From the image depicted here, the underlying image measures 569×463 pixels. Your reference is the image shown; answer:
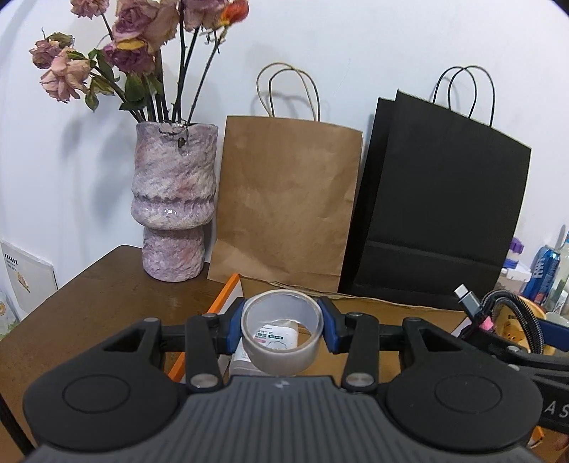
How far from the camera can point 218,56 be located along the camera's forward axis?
1.192 feet

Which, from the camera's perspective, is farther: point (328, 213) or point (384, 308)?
point (328, 213)

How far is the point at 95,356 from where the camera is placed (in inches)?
2.28

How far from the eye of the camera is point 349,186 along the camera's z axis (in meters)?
0.364

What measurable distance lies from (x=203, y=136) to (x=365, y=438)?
0.358m

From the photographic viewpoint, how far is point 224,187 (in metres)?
0.395

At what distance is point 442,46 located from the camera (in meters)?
0.310

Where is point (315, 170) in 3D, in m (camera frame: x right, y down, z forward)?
(0.045, -0.093, 0.358)

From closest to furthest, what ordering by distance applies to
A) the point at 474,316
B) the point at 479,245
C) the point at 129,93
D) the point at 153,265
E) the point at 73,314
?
1. the point at 474,316
2. the point at 73,314
3. the point at 129,93
4. the point at 479,245
5. the point at 153,265

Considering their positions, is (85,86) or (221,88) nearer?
(85,86)

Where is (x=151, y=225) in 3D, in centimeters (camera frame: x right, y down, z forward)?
(-18.3, -1.6, 33.7)

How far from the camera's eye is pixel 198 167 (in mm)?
339

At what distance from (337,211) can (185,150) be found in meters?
0.224

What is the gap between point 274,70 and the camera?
1.200ft

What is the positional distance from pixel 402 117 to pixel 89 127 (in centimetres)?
58.7

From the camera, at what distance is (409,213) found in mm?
315

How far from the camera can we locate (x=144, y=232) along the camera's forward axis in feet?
1.249

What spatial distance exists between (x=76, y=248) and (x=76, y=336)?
0.419 m

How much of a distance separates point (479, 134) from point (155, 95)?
0.437 meters

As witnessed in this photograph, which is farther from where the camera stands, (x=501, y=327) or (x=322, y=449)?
(x=501, y=327)

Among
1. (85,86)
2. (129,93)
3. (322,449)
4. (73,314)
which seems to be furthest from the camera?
(129,93)

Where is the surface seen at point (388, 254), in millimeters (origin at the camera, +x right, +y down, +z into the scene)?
(141, 23, 334)

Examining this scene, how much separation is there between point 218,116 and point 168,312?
1.033ft
